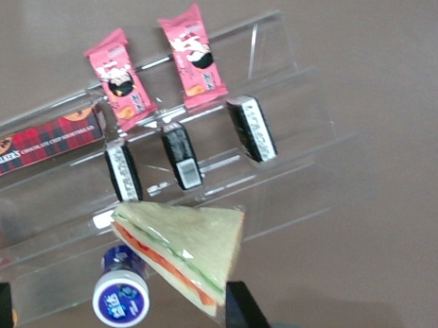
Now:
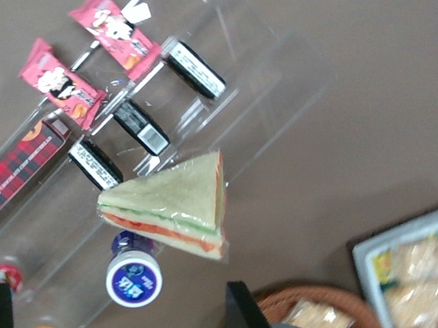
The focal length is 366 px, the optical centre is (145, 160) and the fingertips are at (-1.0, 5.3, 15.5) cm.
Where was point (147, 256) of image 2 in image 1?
[143, 283]
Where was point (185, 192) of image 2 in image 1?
[205, 239]
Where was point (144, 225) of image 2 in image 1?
[151, 251]
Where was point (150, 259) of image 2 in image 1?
[145, 287]
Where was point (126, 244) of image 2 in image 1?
[122, 260]
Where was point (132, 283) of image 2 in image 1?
[119, 302]
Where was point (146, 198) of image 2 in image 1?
[166, 229]
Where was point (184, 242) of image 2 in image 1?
[184, 285]
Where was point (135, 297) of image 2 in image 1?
[116, 317]
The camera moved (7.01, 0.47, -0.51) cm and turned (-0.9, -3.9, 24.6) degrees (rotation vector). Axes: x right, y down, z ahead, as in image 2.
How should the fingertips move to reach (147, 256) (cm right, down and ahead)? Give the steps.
Same point in image 1: (143, 283)
Lens distortion: small
With the camera's turn undone = (143, 283) rotated by (0.9, 3.9, -24.6) degrees = (217, 262)
Parallax in x = 217 − 147 = 70 px
Pixels from centre = 217 − 145 = 72 px
Depth = (focal length × move right − pixels from centre × move ahead) / parallax = (366 × 7.01 − 72 × (-0.51)) / 70 = (2565.66 − (-36.72)) / 70 = 2602.38 / 70 = 37.2 cm
Right of the camera = (x − centre x) × depth / focal length = (147 − 145) × 37.2 / 366 = 0.2 cm
Down from the camera = (y − centre y) × depth / focal length = (256 − 160) × 37.2 / 366 = 9.8 cm
From the fingertips = (right, down, depth) − fingertips = (0.2, 9.8, 37.2) − (-1.0, 5.3, 15.5) = (1.2, 4.5, 21.7) cm
Between the fingers? no
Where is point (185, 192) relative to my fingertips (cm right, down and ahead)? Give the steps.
Same point in image 1: (205, 239)
Lens distortion: small
With the camera's turn undone = (205, 239) rotated by (0.9, 3.9, -24.6) degrees = (257, 197)
Parallax in x = 257 − 185 = 72 px
Pixels from centre = 257 − 145 = 112 px
Depth = (focal length × move right − pixels from centre × move ahead) / parallax = (366 × 7.01 − 112 × (-0.51)) / 72 = (2565.66 − (-57.12)) / 72 = 2622.78 / 72 = 36.4 cm
Right of the camera = (x − centre x) × depth / focal length = (185 − 145) × 36.4 / 366 = 4.0 cm
Down from the camera = (y − centre y) × depth / focal length = (192 − 160) × 36.4 / 366 = 3.2 cm
From the fingertips = (right, down, depth) − fingertips = (4.0, 3.2, 36.4) − (-1.0, 5.3, 15.5) = (5.0, -2.1, 20.9) cm
Between the fingers? no
